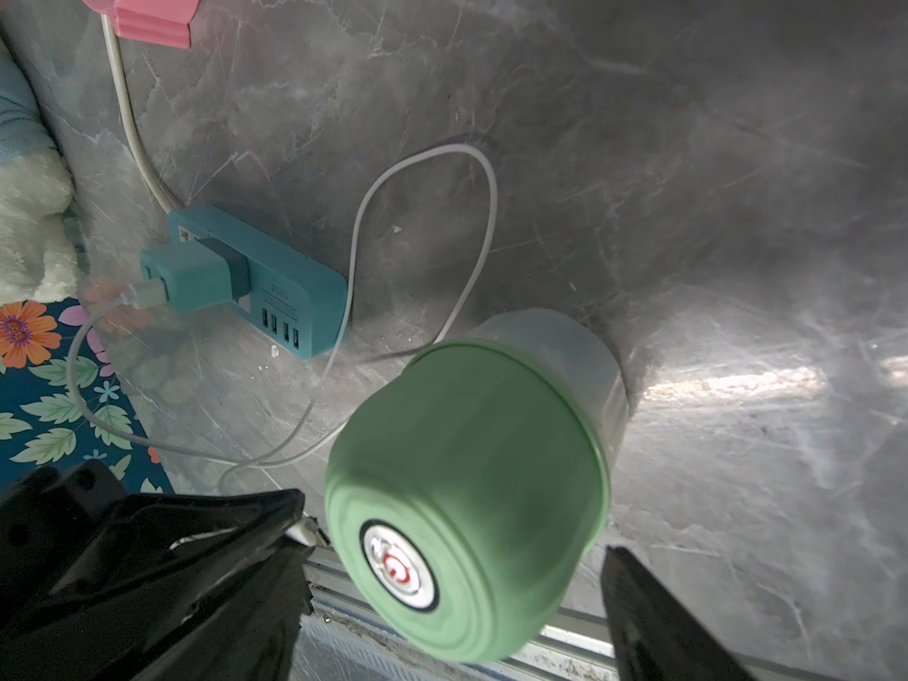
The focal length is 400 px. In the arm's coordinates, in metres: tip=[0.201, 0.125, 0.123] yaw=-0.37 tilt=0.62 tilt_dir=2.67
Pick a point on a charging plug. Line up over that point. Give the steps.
Charging plug: pixel (201, 269)
Spot straight below the gripper: (448, 565)
Gap right in the picture ≈ -0.215 m
Gap up in the picture ≈ 0.029 m
Picture right, in the arm's axes = (cos(yaw), sin(yaw)) = (cos(-0.37), sin(-0.37)) = (0.932, -0.362)
Picture up, in the arm's axes = (-sin(yaw), cos(yaw)) = (0.362, 0.932)
Move = gap right × picture right + gap up × picture up = -0.215 × (0.932, -0.362) + 0.029 × (0.362, 0.932) = (-0.190, 0.105) m
New position = tip + move = (0.201, 0.125) + (-0.190, 0.105) = (0.011, 0.230) m
Length of the move = √((-0.190)² + 0.105²) = 0.217 m
Lined up before moving (within 0.02 m)? 0.217 ≥ 0.02, so no
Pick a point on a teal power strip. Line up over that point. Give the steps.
Teal power strip: pixel (291, 303)
Spot straight below the gripper: (448, 565)
Gap right in the picture ≈ -0.172 m
Gap up in the picture ≈ 0.010 m
Picture right, in the arm's axes = (cos(yaw), sin(yaw)) = (cos(-0.37), sin(-0.37)) = (0.932, -0.362)
Picture up, in the arm's axes = (-sin(yaw), cos(yaw)) = (0.362, 0.932)
Move = gap right × picture right + gap up × picture up = -0.172 × (0.932, -0.362) + 0.010 × (0.362, 0.932) = (-0.157, 0.072) m
New position = tip + move = (0.201, 0.125) + (-0.157, 0.072) = (0.044, 0.197) m
Length of the move = √((-0.157)² + 0.072²) = 0.173 m
Lined up before moving (within 0.02 m)? 0.173 ≥ 0.02, so no
